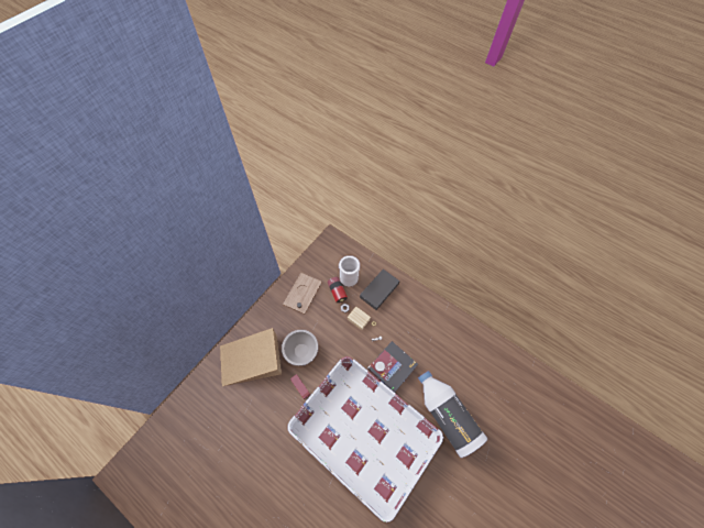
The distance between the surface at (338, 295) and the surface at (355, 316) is 7 cm.
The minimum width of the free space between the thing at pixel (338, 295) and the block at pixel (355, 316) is 3 cm.
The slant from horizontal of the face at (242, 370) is 23°.
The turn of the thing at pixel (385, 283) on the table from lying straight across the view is 50°.
